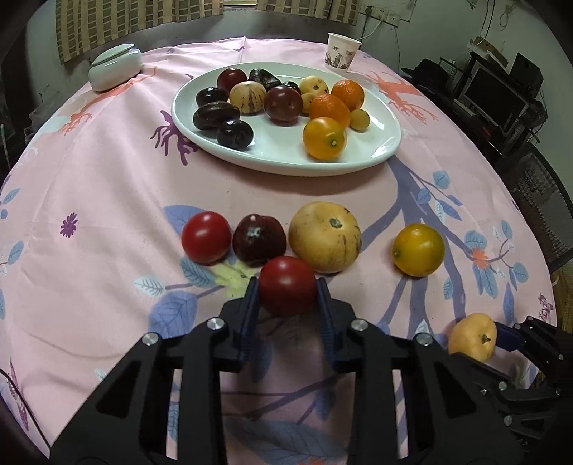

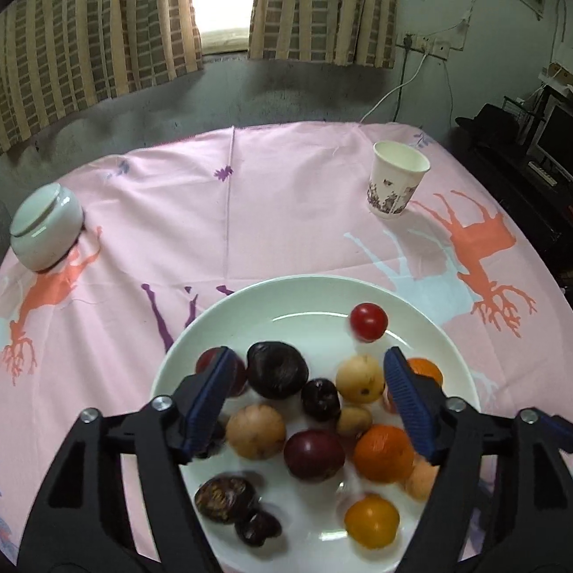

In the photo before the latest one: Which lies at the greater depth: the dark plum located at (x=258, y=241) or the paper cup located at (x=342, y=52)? paper cup
